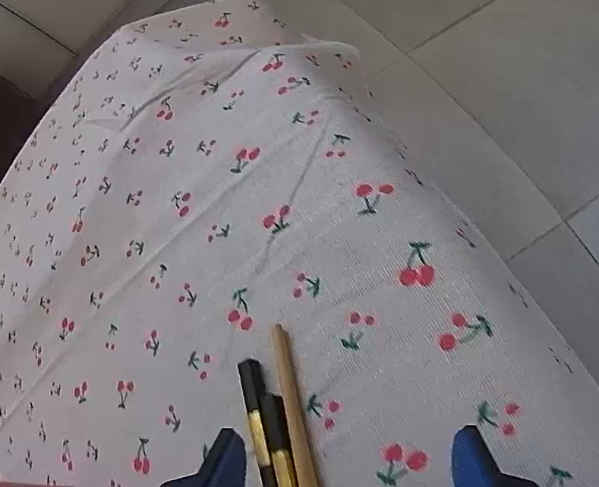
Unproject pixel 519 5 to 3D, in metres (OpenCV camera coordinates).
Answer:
(0.259, -0.311, 0.486)

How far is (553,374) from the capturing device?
0.122m

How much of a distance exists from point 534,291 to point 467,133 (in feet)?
0.602

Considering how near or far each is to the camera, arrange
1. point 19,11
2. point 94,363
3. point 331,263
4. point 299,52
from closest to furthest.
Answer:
point 331,263
point 94,363
point 299,52
point 19,11

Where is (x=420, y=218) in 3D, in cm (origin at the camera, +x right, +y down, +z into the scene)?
(4.3, -1.0, 16.4)

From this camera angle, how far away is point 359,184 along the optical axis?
0.590 ft

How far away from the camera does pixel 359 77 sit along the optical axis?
0.279 m

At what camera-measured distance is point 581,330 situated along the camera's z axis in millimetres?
334

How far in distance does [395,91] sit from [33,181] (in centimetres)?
39.9

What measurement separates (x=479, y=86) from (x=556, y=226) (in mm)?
187

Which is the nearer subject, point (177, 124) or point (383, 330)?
point (383, 330)

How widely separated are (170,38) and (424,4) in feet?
1.246

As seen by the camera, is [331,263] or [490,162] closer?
[331,263]

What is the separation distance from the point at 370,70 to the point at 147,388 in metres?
0.487

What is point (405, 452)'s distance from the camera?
0.132 meters

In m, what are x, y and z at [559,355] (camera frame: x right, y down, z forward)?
(0.083, 0.034, 0.129)

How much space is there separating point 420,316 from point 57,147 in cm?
33.7

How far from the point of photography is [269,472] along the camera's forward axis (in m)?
0.150

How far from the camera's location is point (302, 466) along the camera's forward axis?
0.146 metres

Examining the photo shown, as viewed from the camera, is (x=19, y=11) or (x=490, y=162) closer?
(x=490, y=162)

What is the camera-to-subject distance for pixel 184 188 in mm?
238

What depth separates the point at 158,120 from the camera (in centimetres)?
27.4

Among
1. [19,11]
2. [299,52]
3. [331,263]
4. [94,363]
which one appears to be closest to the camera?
[331,263]
